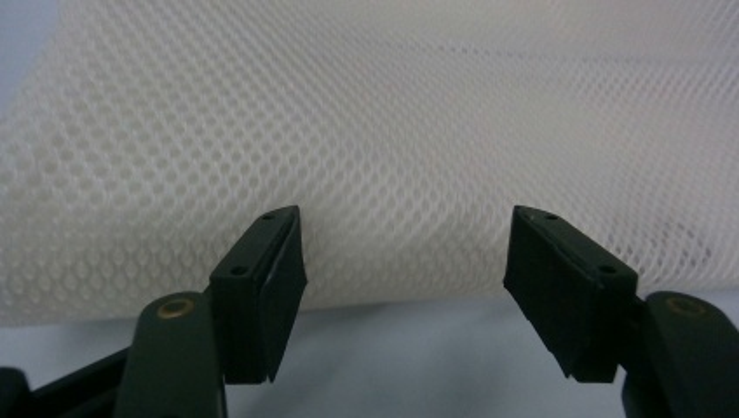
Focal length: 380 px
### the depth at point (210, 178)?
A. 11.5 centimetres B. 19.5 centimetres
A

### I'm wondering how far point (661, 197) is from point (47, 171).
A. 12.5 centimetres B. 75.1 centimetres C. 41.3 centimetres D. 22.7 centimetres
D

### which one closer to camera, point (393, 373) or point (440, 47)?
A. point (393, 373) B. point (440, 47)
A

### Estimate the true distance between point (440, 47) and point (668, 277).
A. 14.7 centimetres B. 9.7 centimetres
A

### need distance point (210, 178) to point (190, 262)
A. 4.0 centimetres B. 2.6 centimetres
B

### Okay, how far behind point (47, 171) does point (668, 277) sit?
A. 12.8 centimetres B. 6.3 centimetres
B

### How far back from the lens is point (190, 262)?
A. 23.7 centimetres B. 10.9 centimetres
B

